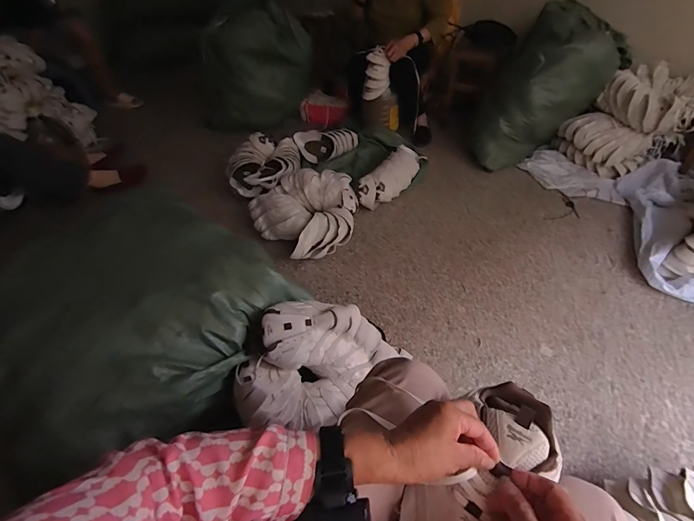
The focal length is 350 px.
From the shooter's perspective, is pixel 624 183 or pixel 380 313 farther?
pixel 624 183

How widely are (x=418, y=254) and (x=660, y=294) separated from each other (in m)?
0.76

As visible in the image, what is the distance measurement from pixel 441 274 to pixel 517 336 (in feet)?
0.99

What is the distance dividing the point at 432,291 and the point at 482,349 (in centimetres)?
23.5

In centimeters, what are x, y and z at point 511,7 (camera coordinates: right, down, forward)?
(95.6, -146.7, 203.2)

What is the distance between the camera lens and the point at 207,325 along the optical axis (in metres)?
0.73

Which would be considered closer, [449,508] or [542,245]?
[449,508]

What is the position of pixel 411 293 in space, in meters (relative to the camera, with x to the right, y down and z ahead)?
(0.208, 0.105, 1.132)

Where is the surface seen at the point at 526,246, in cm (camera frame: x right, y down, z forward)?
(65.9, -5.3, 128.2)

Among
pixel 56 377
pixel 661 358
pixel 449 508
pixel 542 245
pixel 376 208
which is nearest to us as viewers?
pixel 449 508

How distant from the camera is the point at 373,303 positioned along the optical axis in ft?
3.62

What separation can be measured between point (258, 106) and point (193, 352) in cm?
140.9

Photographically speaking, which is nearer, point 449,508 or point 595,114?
point 449,508

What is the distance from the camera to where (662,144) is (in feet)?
4.80

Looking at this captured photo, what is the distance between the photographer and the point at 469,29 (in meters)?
1.78

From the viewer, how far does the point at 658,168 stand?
1425mm

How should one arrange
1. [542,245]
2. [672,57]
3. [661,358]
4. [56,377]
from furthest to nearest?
1. [672,57]
2. [542,245]
3. [661,358]
4. [56,377]

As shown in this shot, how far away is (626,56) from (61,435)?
2101 mm

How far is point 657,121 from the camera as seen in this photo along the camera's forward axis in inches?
53.07

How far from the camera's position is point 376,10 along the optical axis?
5.296ft

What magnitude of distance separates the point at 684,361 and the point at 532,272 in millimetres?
436

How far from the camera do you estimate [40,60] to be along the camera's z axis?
1.29 meters

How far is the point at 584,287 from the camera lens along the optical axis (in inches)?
44.33
